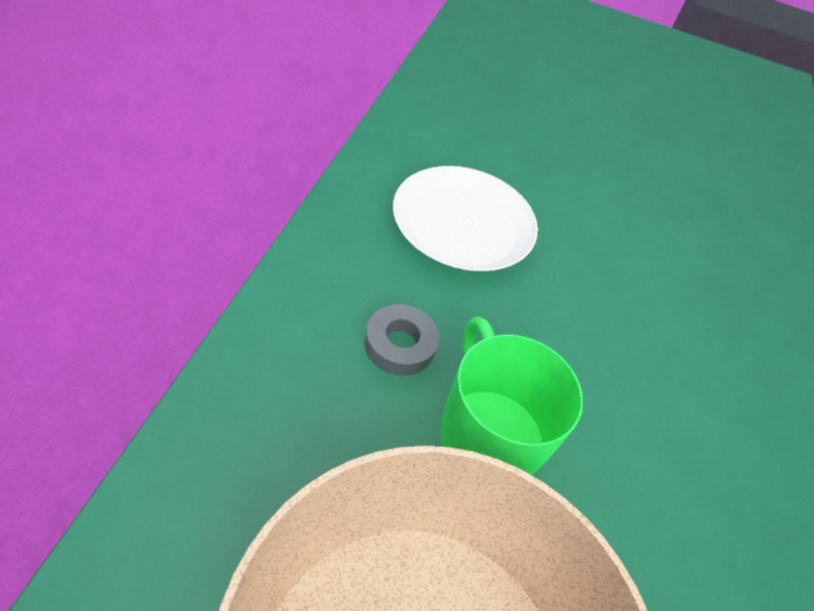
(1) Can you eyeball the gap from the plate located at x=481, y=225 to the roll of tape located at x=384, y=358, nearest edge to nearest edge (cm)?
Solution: around 6.9 cm
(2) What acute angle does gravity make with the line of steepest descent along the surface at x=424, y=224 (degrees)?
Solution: around 90 degrees
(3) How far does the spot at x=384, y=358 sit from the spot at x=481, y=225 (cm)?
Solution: around 22.6 cm
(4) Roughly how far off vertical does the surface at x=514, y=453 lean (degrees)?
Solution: around 1 degree
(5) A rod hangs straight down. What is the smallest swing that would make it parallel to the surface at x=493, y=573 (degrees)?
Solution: around 90 degrees
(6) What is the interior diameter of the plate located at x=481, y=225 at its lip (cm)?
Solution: around 15.6 cm
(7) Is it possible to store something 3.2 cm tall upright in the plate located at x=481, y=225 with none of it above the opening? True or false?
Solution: false
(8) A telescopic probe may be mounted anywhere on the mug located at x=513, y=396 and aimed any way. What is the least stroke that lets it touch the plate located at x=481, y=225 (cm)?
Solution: around 9.7 cm
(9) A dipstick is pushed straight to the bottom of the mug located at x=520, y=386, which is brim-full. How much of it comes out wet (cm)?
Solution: around 8.1 cm
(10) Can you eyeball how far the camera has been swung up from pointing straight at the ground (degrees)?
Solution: around 40 degrees
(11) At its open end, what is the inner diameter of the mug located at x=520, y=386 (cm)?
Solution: around 9.5 cm
